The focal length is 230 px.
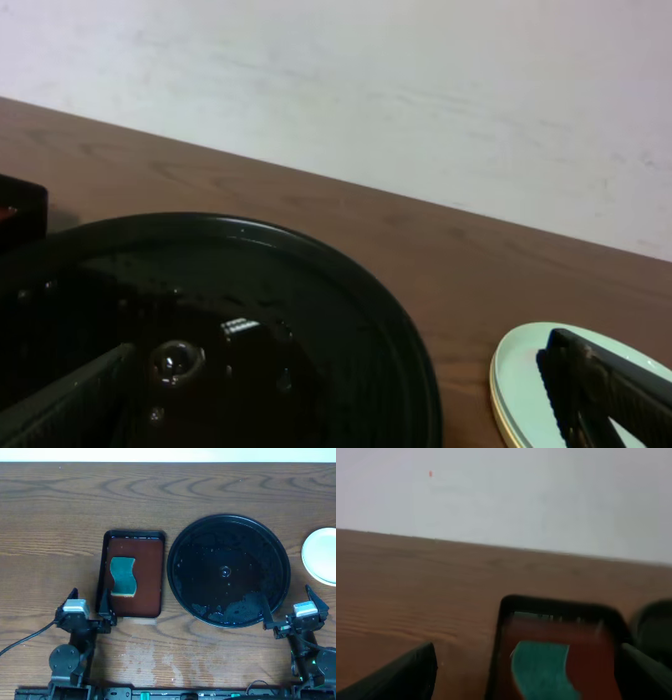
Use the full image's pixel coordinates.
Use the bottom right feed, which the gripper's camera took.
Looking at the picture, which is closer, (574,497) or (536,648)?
(536,648)

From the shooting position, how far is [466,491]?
554mm

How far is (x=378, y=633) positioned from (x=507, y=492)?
39.9cm

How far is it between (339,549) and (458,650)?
1.306 feet

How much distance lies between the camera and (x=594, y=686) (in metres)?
0.265

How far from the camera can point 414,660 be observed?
8.1cm

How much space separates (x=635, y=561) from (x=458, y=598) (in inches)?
19.27

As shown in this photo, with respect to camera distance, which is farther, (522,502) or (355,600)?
(522,502)

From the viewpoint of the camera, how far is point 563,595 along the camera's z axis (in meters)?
0.435

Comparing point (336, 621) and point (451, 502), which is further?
point (451, 502)

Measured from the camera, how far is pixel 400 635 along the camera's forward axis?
32.6 centimetres

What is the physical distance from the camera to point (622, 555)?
2.019 ft

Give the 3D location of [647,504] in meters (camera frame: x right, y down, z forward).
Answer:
(0.370, -0.179, 0.548)

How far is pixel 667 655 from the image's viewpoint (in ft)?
1.020

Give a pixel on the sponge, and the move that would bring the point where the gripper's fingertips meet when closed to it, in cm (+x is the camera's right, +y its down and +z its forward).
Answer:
(541, 665), offset (4.0, 8.3, 19.2)

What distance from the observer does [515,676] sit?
27.2 cm

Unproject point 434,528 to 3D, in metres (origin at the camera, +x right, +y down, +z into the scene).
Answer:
(-0.177, -0.118, 0.604)

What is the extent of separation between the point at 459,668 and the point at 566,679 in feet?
0.436
